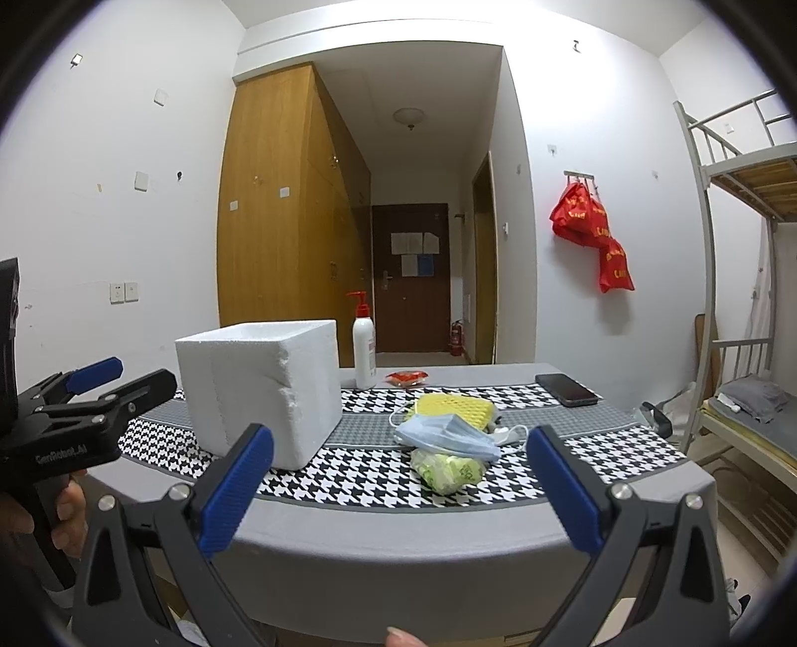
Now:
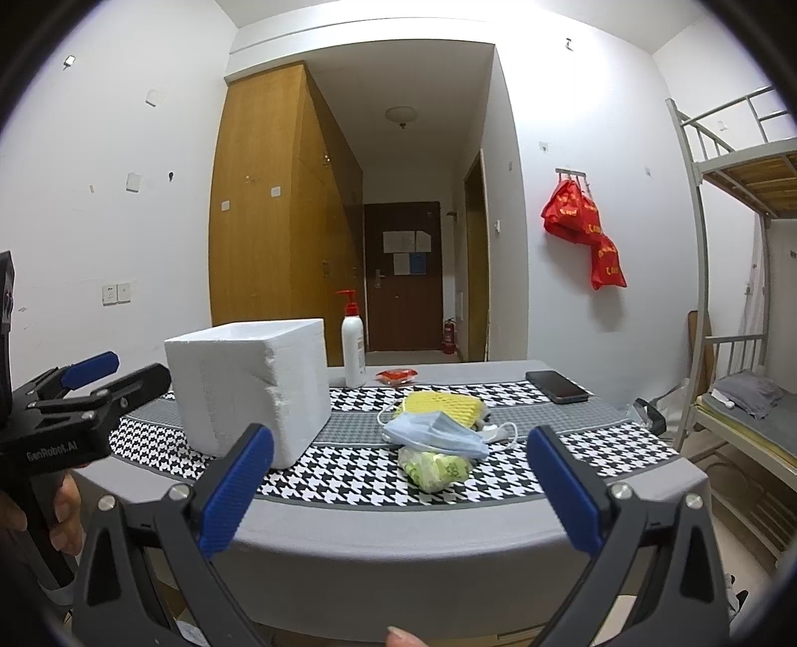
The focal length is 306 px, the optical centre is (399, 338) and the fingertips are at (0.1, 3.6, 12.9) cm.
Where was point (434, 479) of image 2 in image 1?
[448, 481]
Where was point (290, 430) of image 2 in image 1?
[303, 431]
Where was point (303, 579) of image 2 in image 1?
[312, 580]
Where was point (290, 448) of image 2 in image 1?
[302, 449]
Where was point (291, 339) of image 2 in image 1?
[304, 340]
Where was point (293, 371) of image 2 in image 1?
[306, 372]
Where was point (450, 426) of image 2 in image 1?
[463, 428]
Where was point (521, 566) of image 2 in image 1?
[528, 567]
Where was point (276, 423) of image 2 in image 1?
[289, 424]
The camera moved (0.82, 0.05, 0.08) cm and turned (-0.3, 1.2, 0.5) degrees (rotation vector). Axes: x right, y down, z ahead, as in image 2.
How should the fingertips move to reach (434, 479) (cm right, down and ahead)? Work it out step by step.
Same point in image 1: (448, 481)
Lens distortion: small
Without the rotation = (448, 481) rotated by (0.3, -1.2, -0.5) degrees = (443, 478)
Disparity in x = 443 - 434 = 9 px, too small to triangulate
Estimated depth ≈ 27.1 cm
Right of the camera ≈ 3.4 cm
Down from the camera ≈ 13.5 cm
From the fingertips = (right, down, depth) - fingertips = (3.4, 13.5, 27.1) - (0.1, 3.6, 12.9) = (3.3, 9.9, 14.2) cm
Would the fingertips close on that exact spot? no
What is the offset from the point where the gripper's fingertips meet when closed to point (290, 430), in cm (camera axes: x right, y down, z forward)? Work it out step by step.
Same point in image 1: (303, 431)
Lens distortion: small
Without the rotation = (303, 431) rotated by (0.3, -1.2, -0.5) degrees = (297, 431)
Disparity in x = 297 - 290 = 7 px, too small to triangulate
Estimated depth ≈ 33.1 cm
Right of the camera ≈ -12.7 cm
Down from the camera ≈ 10.7 cm
From the fingertips = (right, down, depth) - fingertips = (-12.7, 10.7, 33.1) - (0.1, 3.6, 12.9) = (-12.8, 7.1, 20.2) cm
Would the fingertips close on that exact spot? no
